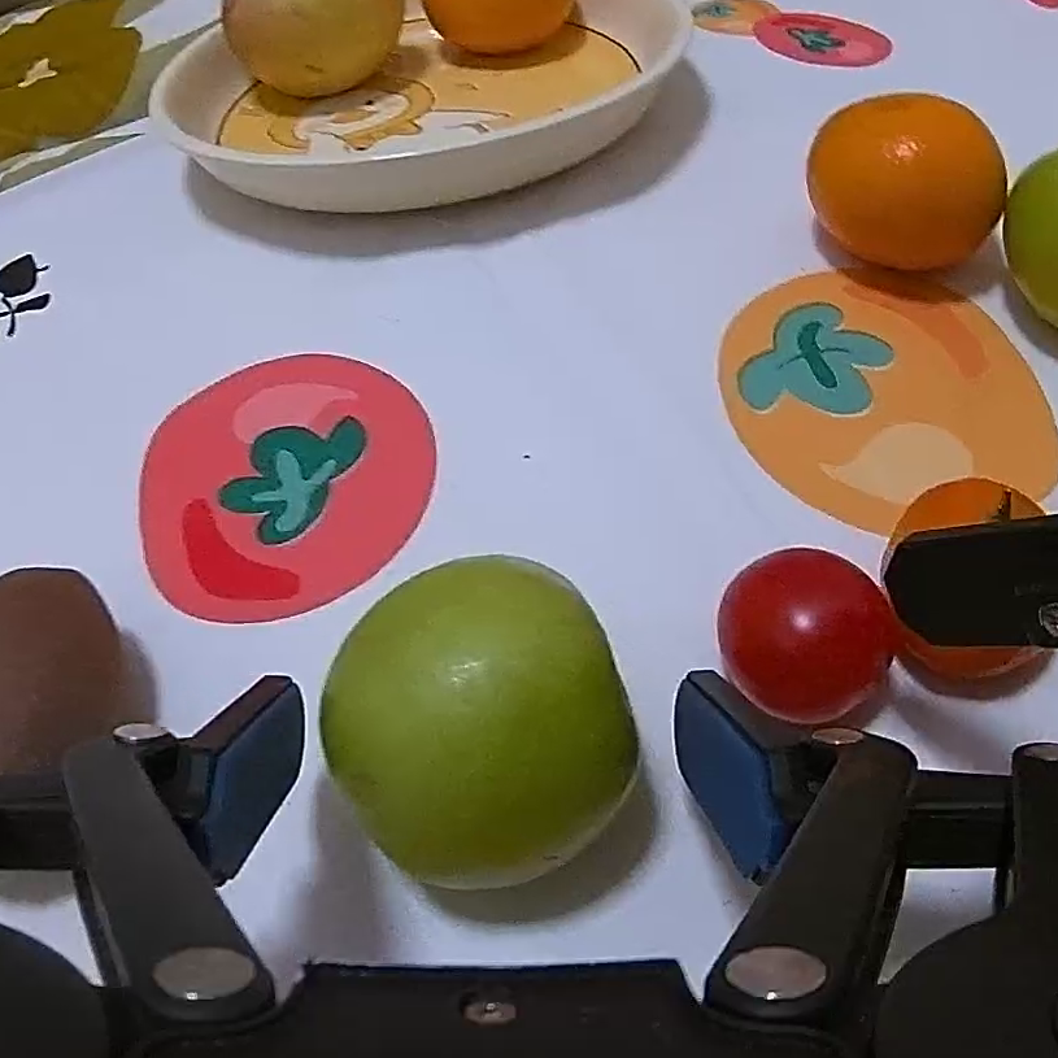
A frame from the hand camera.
Query: in this photo, which way does the orange at column 904, row 174 have to slide to end up at the green apple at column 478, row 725: right or left?
Result: Left.
Query: Relative to where the green apple is, is the orange at column 904, row 174 closer to the lens or farther from it?
Result: Farther.
Query: Looking at the green apple, would the cream plate at column 449, row 98 have to come closer to the camera or go farther from it to end up there?
Result: Closer.
Query: To get to the orange at column 904, row 174, must the cream plate at column 449, row 98 move right or left in the picture?
Result: Right.
